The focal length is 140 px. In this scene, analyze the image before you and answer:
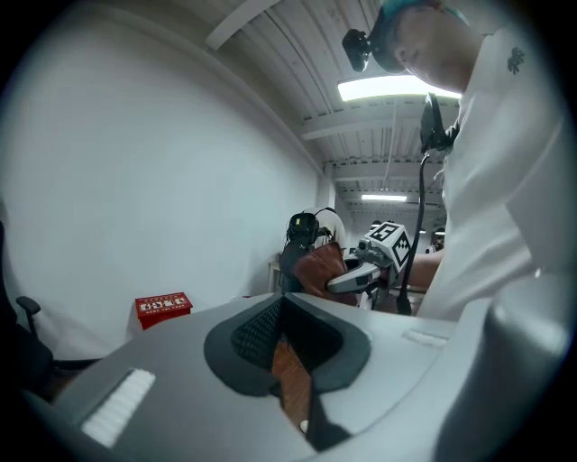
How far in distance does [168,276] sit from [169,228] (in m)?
0.309

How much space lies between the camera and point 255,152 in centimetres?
126.5

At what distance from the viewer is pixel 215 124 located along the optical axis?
85.8 centimetres

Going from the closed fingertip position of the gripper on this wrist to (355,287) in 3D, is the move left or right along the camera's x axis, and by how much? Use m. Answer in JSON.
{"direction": "right", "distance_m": 0.117}

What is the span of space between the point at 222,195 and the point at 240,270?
2.240 ft

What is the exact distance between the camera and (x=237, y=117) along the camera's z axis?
1.020 m

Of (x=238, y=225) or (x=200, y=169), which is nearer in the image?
(x=200, y=169)

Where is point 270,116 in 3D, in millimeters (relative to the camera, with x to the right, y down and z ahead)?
(-236, -1392, 1367)

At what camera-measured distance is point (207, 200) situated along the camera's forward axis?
91.2 cm

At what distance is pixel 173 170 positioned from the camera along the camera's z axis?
67.9 cm

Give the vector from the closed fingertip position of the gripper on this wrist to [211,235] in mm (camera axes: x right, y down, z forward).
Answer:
(-600, -14, 842)

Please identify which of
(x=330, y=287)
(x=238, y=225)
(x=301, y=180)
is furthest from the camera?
(x=301, y=180)

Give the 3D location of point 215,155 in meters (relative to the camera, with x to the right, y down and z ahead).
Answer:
(-0.586, -0.594, 0.917)

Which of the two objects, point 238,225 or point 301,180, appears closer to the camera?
point 238,225

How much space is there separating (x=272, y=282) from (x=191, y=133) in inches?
65.42

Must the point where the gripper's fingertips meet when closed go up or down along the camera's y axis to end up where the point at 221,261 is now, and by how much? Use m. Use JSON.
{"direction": "down", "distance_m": 0.196}

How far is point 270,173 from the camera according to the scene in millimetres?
1481

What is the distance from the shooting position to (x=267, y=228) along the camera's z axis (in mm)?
1483

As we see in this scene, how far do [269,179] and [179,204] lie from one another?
37.81 inches

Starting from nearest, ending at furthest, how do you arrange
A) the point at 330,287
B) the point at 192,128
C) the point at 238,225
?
the point at 330,287
the point at 192,128
the point at 238,225

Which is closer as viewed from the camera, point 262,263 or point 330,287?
point 330,287

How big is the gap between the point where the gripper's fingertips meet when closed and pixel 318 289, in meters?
0.149

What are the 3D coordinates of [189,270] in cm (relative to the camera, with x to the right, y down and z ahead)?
(-69.4, 27.6, 80.7)

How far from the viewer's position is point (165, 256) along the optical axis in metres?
0.672

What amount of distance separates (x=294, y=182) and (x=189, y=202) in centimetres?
141.7

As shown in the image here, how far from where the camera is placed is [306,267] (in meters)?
0.249

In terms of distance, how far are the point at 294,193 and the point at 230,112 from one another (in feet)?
4.128
